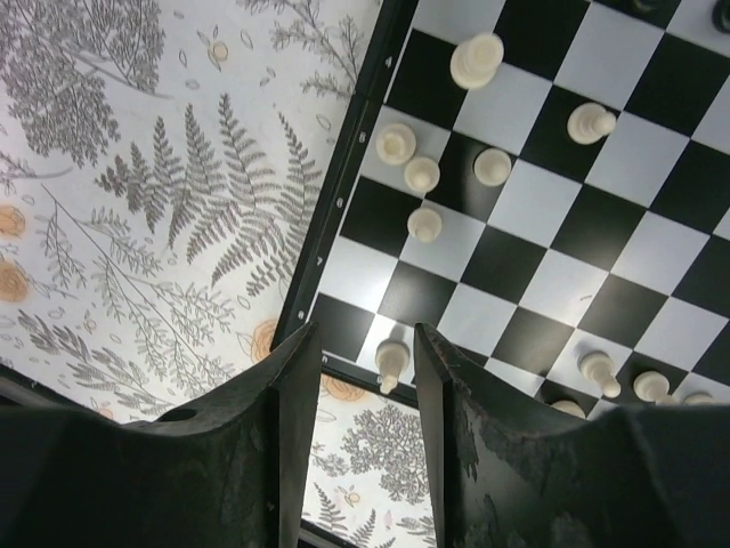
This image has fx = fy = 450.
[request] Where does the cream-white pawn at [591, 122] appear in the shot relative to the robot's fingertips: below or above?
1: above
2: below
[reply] 1
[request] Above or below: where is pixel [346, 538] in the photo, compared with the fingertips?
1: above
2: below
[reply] 2
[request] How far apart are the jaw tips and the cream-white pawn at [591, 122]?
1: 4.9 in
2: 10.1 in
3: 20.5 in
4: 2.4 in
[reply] 1
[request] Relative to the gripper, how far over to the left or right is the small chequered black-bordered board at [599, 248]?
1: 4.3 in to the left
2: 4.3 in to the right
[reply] 2
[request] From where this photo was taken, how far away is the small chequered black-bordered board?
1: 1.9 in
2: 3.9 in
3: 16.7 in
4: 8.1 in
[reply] 4
